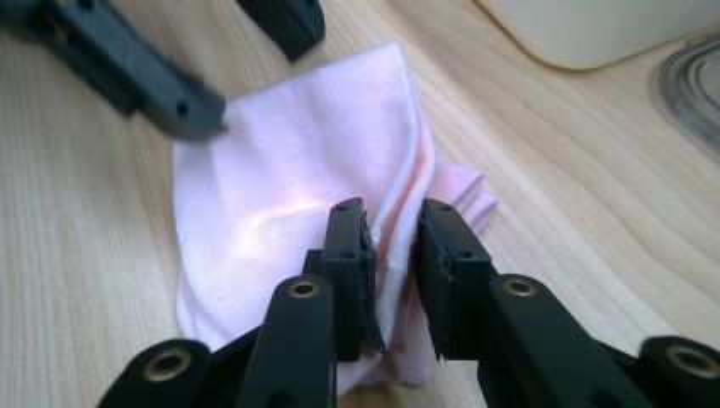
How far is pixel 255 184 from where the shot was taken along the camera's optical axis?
0.101 meters

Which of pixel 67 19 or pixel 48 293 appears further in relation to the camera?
pixel 48 293

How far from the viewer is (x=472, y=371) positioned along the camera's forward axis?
0.102m

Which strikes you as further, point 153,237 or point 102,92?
point 153,237

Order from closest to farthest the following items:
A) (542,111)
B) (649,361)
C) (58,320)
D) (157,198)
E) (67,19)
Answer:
(649,361), (67,19), (58,320), (157,198), (542,111)

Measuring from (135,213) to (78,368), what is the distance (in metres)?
0.049

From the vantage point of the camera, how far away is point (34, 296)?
11.2 cm

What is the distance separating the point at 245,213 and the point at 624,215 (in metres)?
0.128

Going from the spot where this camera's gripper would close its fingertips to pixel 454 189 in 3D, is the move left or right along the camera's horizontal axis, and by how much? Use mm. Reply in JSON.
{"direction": "right", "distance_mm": 17}

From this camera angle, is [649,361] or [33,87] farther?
[33,87]

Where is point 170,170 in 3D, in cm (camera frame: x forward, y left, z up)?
(13.4, 6.9, 1.2)

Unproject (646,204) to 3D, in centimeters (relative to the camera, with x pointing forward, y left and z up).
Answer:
(13.2, -10.3, 0.0)

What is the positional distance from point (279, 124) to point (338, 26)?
0.097 metres

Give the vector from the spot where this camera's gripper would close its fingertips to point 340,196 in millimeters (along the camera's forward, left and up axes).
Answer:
(-12, 14, 9)

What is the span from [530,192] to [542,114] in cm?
4.0

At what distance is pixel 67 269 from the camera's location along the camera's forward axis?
0.116 meters

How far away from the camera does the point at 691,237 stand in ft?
0.414

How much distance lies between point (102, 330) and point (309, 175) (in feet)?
0.252

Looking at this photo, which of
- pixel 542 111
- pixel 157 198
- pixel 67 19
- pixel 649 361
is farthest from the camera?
pixel 542 111

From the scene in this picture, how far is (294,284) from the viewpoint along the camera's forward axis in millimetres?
64

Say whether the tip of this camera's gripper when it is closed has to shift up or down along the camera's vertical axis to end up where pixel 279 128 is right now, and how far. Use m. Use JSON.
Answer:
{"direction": "up", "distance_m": 0.027}

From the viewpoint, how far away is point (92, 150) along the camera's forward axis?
0.138m

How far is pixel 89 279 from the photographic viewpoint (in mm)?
115

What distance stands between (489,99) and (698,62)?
0.094m

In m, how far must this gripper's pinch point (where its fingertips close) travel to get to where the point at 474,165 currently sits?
0.048

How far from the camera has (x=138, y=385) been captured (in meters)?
0.048

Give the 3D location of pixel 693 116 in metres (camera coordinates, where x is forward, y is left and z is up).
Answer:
(0.149, -0.135, 0.035)
